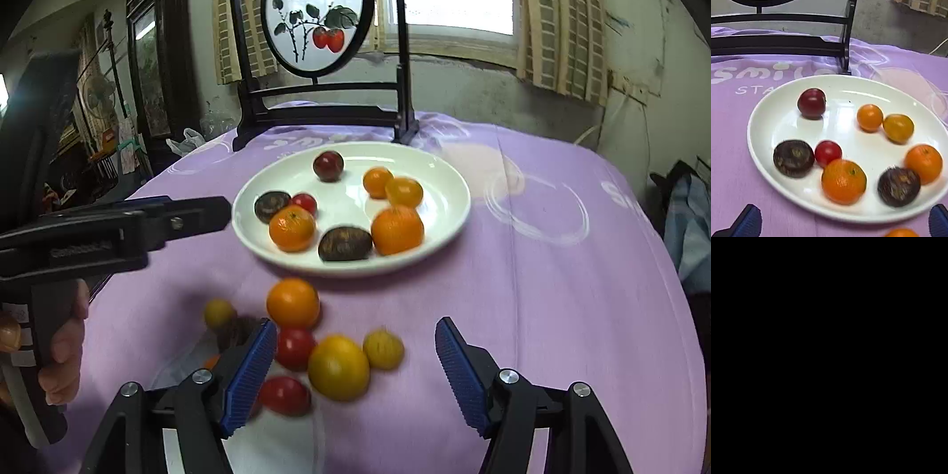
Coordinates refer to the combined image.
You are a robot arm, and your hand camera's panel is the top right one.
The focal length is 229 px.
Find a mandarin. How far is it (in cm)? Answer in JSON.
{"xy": [844, 181], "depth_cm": 20.6}
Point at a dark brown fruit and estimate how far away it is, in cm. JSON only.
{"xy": [899, 187], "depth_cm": 21.4}
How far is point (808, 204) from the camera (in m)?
0.18
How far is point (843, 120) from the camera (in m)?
0.32
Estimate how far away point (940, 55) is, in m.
1.07
